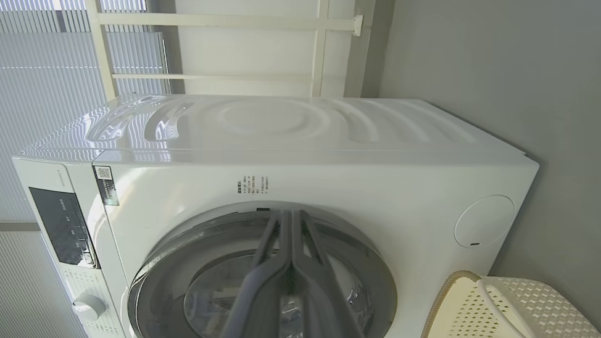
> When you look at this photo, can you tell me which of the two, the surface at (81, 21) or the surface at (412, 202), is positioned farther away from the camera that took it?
The surface at (81, 21)
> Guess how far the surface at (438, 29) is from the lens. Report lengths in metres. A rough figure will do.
0.79 metres
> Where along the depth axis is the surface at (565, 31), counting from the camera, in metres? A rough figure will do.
0.46 metres
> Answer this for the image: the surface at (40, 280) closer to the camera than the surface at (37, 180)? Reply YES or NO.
NO
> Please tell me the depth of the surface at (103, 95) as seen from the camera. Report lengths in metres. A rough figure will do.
1.12 metres
